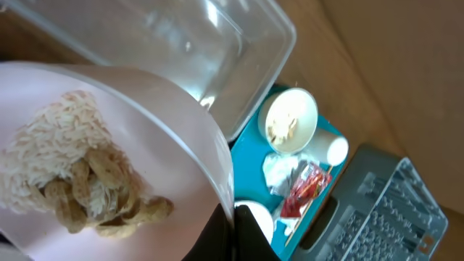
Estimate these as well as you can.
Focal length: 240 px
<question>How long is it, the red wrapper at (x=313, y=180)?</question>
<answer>5.0 inches.</answer>
